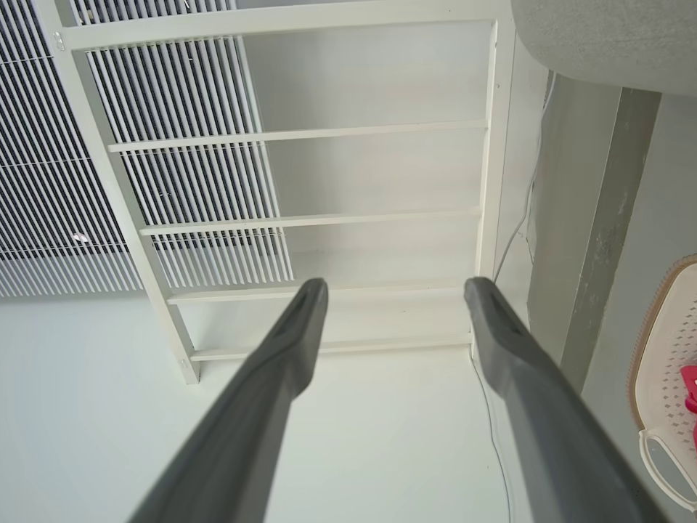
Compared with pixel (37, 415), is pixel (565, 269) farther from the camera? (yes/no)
no
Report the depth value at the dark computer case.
not in this picture
